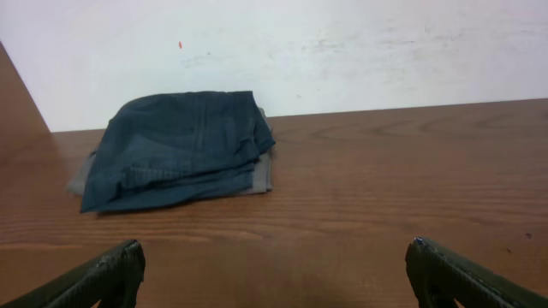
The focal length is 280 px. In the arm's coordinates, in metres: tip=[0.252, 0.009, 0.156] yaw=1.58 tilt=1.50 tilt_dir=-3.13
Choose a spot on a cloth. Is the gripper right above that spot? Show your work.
Cloth: pixel (185, 140)
Where the gripper would land: below the image
Error right in the image ≈ -0.146 m
Error up in the image ≈ 0.319 m
Image right, in the arm's axes = (cos(yaw), sin(yaw)) = (cos(1.58), sin(1.58)) = (-0.009, 1.000)
Image up, in the arm's axes = (-sin(yaw), cos(yaw)) = (-1.000, -0.009)
Move = error right × image right + error up × image up = -0.146 × (-0.009, 1.000) + 0.319 × (-1.000, -0.009) = (-0.318, -0.149) m
New position = tip + move = (0.252, 0.009) + (-0.318, -0.149) = (-0.066, -0.140) m
Length of the move = √((-0.318)² + (-0.149)²) = 0.351 m
Lined up (within 0.02 m)? 0.351 ≥ 0.02, so no
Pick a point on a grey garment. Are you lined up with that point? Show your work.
Grey garment: pixel (261, 186)
Where the gripper would land: below the image
Error right in the image ≈ -0.027 m
Error up in the image ≈ 0.245 m
Image right, in the arm's axes = (cos(yaw), sin(yaw)) = (cos(1.58), sin(1.58)) = (-0.009, 1.000)
Image up, in the arm's axes = (-sin(yaw), cos(yaw)) = (-1.000, -0.009)
Move = error right × image right + error up × image up = -0.027 × (-0.009, 1.000) + 0.245 × (-1.000, -0.009) = (-0.245, -0.029) m
New position = tip + move = (0.252, 0.009) + (-0.245, -0.029) = (0.007, -0.020) m
Length of the move = √((-0.245)² + (-0.029)²) = 0.247 m
Lined up (within 0.02 m)? 0.247 ≥ 0.02, so no
